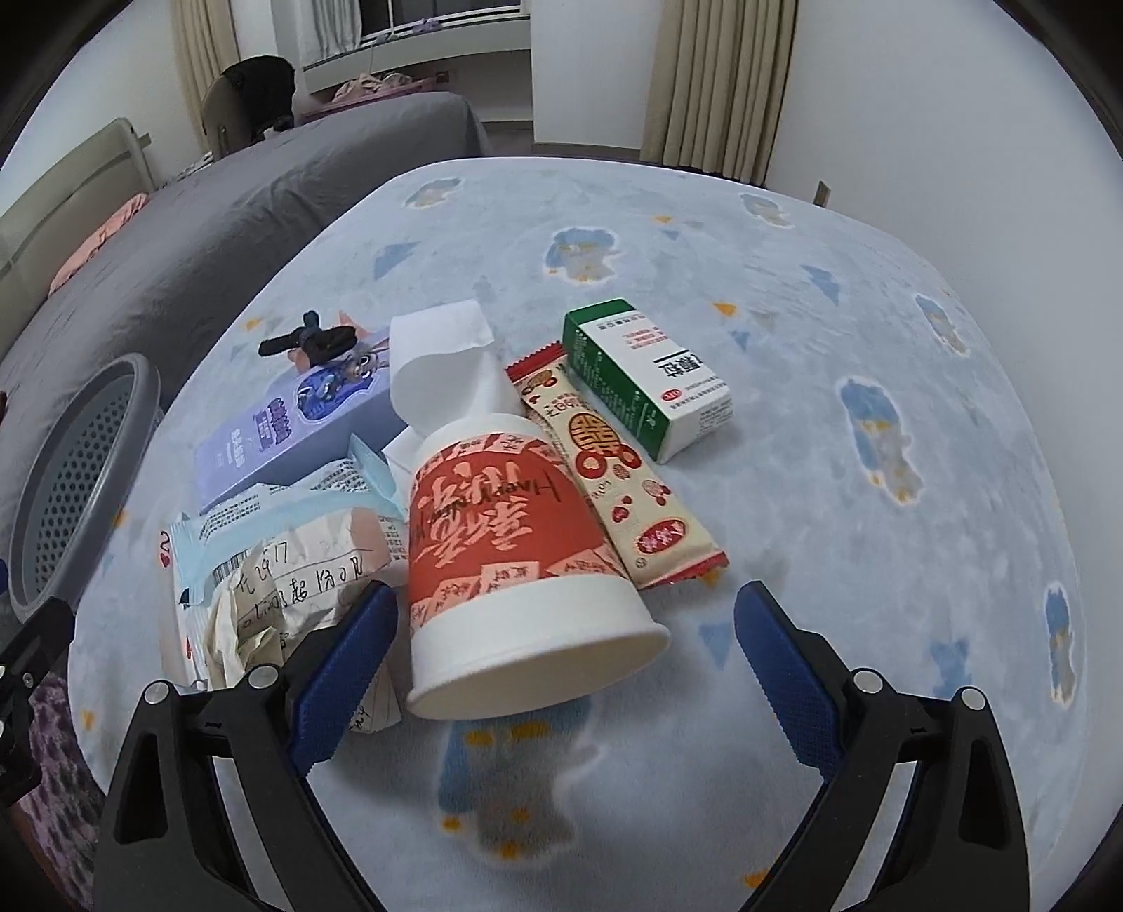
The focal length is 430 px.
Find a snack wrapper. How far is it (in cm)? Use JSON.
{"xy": [660, 543], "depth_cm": 14.0}
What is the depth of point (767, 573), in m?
0.158
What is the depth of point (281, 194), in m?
0.462
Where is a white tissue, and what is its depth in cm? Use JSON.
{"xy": [446, 368], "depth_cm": 14.7}
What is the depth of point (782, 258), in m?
0.291
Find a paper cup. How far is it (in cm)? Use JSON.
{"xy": [528, 615], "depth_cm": 8.8}
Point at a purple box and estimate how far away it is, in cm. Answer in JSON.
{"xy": [306, 419], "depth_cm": 15.9}
